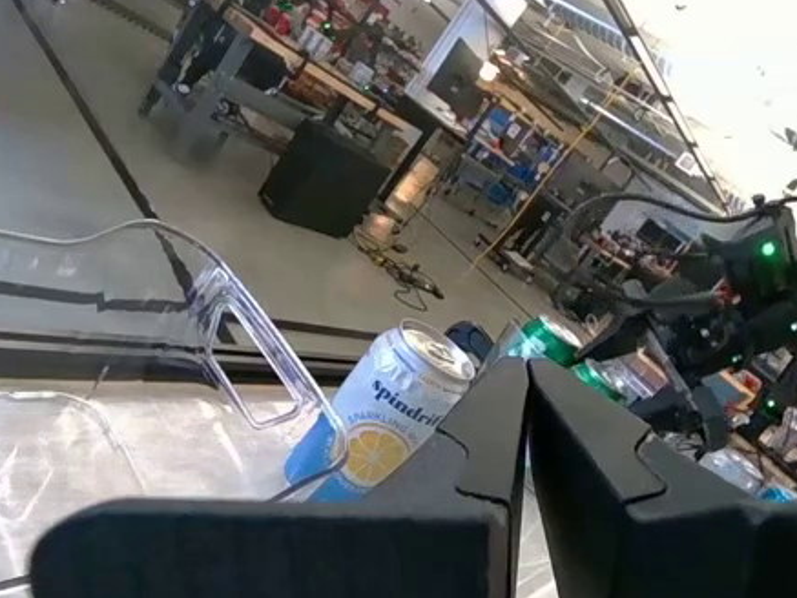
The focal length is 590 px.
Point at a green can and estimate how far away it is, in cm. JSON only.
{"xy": [551, 341], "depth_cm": 59.1}
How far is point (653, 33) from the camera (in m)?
4.28
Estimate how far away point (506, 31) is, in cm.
440.3
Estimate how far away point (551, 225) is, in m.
4.79
